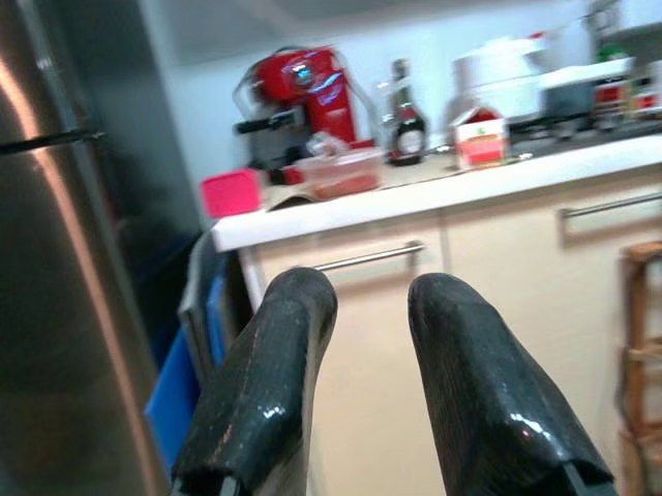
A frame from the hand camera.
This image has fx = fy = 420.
From the lens, pixel (409, 195) is about 56.7 cm away.
Along the optical axis, pixel (389, 195) is offset behind pixel (445, 302) by 48.4 cm.
Out of pixel (94, 148) and pixel (469, 84), the one further from the camera is pixel (469, 84).
In camera coordinates, pixel (193, 329) has a depth of 48.6 cm.
Pixel (172, 137) appears at a camera distance of 96.9 cm.
